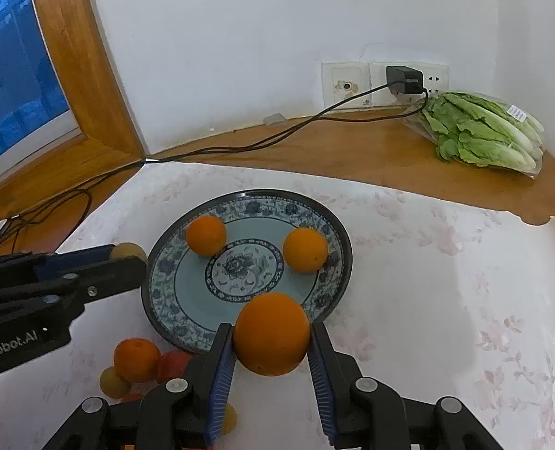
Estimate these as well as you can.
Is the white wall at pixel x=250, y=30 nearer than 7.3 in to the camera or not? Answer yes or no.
no
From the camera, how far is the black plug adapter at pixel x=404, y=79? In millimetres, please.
That's 382 mm.
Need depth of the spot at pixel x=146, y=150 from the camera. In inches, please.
That's 18.7 in.
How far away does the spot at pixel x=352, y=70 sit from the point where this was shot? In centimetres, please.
The camera is 43.8 cm from the spot at pixel x=352, y=70.
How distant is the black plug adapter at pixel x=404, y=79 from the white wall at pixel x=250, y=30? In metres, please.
Roughly 0.253 m in a straight line.
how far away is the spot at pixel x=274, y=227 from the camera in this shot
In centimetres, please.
Somewhere near 26.8 cm.
